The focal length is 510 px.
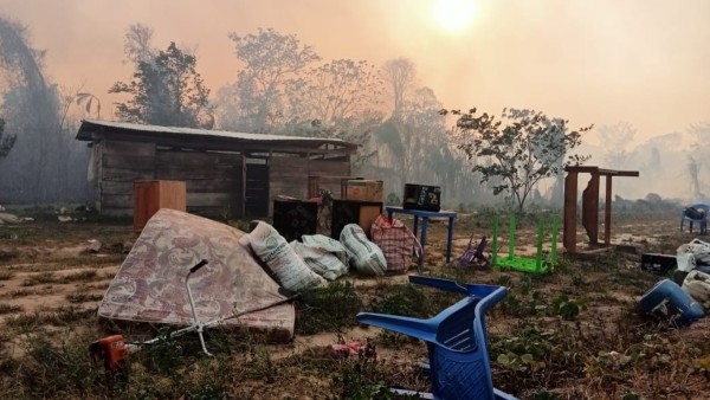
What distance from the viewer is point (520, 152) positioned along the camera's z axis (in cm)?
1942

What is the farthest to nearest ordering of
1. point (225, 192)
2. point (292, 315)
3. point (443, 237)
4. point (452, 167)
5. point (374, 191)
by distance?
1. point (452, 167)
2. point (225, 192)
3. point (443, 237)
4. point (374, 191)
5. point (292, 315)

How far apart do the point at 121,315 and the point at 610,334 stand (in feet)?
13.2

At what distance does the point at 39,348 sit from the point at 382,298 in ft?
10.5

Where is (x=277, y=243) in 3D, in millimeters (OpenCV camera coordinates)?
(-824, 459, 5387)

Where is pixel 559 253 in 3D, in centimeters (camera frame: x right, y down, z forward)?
(388, 102, 962)

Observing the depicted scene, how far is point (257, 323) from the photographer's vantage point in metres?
4.07

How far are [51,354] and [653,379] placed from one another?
12.4 ft

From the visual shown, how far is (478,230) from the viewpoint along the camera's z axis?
14.4 metres

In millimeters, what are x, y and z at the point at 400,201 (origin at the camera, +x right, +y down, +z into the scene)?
(2140, 83, 23797)

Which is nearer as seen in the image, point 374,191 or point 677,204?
point 374,191

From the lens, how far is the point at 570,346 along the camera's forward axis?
145 inches

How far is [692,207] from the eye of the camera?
14.4 m

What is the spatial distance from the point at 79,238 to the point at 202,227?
622cm

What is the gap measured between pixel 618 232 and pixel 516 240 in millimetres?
5357

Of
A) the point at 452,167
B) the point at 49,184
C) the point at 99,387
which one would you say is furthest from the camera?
the point at 452,167

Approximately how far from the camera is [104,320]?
158 inches

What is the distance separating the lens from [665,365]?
3293 millimetres

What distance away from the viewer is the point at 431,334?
88.2 inches

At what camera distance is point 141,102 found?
2559 centimetres

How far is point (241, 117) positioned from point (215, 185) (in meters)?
26.0

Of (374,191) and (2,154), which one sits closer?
(374,191)
